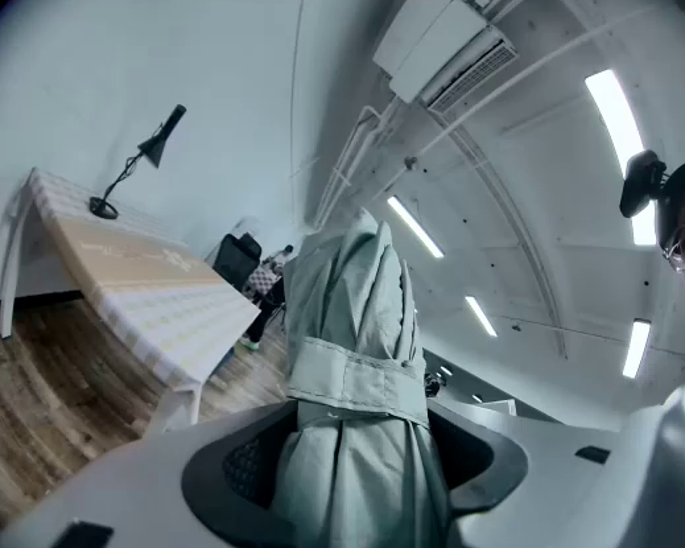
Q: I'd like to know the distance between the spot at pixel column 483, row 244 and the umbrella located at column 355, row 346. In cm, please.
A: 377 centimeters
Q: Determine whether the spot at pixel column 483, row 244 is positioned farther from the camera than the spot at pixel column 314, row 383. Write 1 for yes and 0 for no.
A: 1
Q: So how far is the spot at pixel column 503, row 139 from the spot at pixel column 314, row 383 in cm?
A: 255 centimeters
